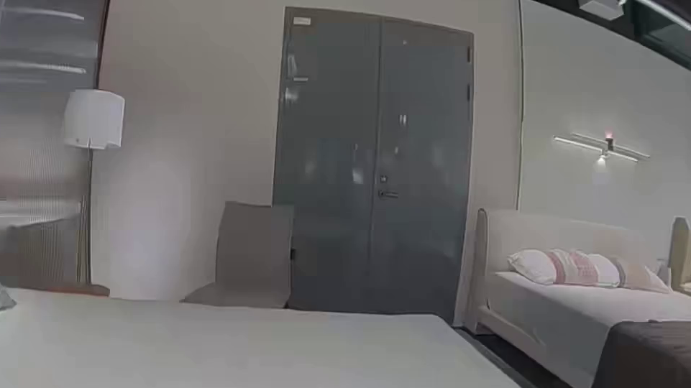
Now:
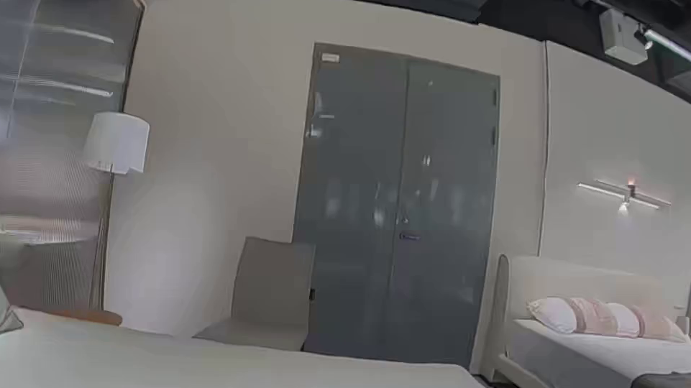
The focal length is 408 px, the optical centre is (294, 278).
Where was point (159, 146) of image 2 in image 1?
[135, 119]
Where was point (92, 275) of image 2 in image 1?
[77, 250]
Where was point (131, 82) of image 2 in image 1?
[104, 58]
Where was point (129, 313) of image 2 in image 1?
[115, 284]
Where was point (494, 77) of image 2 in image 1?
[467, 34]
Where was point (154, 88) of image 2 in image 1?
[127, 63]
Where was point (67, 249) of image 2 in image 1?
[51, 227]
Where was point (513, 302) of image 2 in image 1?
[493, 255]
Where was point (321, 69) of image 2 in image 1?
[293, 32]
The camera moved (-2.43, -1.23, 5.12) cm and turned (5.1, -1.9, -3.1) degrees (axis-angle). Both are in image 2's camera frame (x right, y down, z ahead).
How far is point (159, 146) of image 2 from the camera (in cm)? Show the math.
Same point in image 1: (135, 119)
Lens distortion: too large to triangulate
Estimated depth ≈ 274.5 cm
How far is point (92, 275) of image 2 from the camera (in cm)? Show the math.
Same point in image 1: (77, 250)
Lens distortion: too large to triangulate
Estimated depth ≈ 264.9 cm
